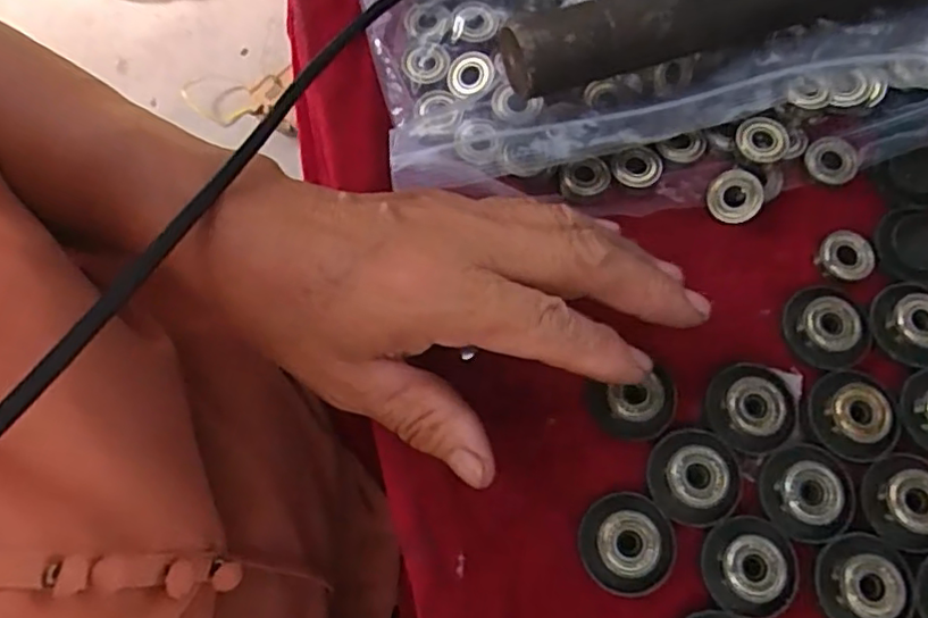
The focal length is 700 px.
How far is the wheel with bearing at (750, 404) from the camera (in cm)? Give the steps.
Opposite edges: (704, 409), (796, 409)
Physical size ≈ 3.4 cm
Size in pixels = 796 - 704 = 92 px
Depth = focal length × physical size / size in pixels = 700 × 3.4 / 92 = 25.9 cm
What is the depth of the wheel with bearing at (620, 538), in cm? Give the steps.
Opposite edges: (626, 492), (626, 596)
Physical size ≈ 3.6 cm
Size in pixels = 596 - 492 = 104 px
Depth = focal length × physical size / size in pixels = 700 × 3.6 / 104 = 24.2 cm
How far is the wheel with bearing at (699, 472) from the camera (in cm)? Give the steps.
Opposite edges: (694, 429), (695, 527)
Physical size ≈ 3.5 cm
Size in pixels = √((695 - 694)² + (527 - 429)²) = 98 px
Depth = focal length × physical size / size in pixels = 700 × 3.5 / 98 = 25.0 cm
